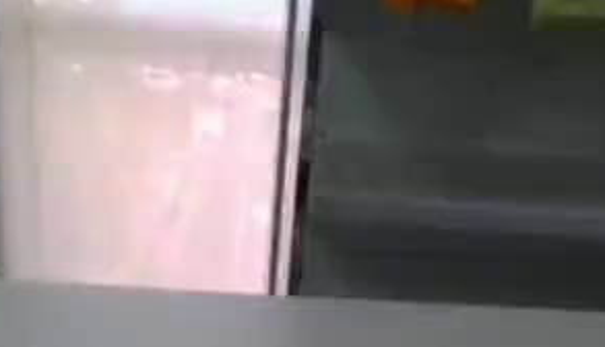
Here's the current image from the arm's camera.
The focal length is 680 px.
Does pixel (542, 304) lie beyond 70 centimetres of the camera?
Yes.
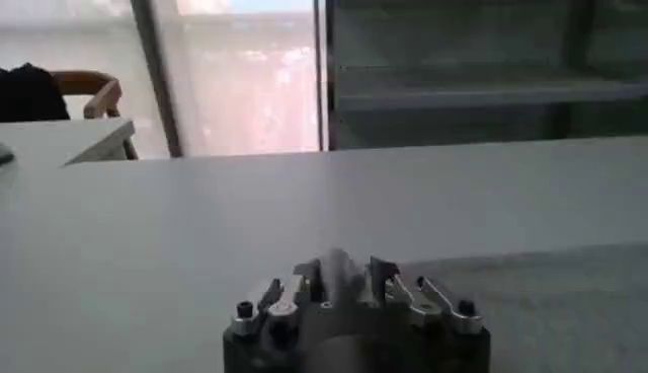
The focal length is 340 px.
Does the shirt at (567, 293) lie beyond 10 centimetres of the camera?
Yes.
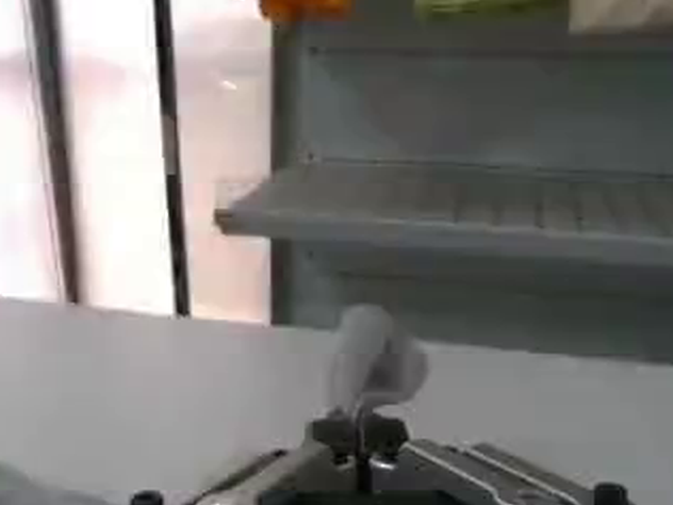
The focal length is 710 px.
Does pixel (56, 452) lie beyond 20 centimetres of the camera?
Yes.
